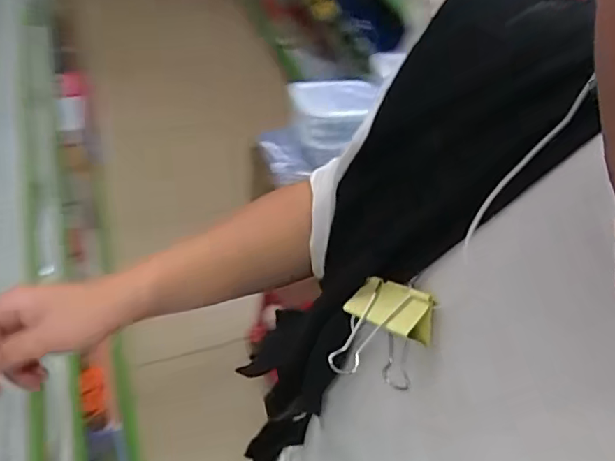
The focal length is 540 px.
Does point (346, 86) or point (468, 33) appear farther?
point (346, 86)

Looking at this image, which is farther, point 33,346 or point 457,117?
point 33,346

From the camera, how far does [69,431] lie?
1092 mm

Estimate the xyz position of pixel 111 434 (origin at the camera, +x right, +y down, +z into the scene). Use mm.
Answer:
(-516, 538, 1410)

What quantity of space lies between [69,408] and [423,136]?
104.5 centimetres

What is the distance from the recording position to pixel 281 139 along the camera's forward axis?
1.226 meters

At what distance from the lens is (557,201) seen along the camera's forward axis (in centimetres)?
24.3

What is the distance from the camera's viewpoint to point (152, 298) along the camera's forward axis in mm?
490

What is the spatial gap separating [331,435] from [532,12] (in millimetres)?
289

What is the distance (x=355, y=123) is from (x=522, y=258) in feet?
3.342

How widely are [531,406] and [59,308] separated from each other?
36.9 centimetres

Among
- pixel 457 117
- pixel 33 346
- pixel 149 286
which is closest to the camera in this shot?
pixel 457 117

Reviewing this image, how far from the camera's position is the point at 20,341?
43.7 cm

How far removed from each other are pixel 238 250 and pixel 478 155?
11.39 inches

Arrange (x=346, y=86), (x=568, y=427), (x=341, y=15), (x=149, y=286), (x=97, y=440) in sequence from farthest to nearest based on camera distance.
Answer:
(x=341, y=15) → (x=97, y=440) → (x=346, y=86) → (x=149, y=286) → (x=568, y=427)

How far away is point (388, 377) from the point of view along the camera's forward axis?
0.310 metres

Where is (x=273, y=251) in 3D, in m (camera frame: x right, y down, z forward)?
(-0.034, 0.021, 0.537)

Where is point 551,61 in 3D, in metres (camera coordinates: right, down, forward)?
(0.121, -0.084, 0.265)

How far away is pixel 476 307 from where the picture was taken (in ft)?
0.874

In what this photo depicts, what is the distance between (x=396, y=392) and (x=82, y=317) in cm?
28.7

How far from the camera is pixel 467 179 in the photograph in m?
0.293

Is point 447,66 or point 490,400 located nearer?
point 490,400

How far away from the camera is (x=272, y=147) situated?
4.085 feet
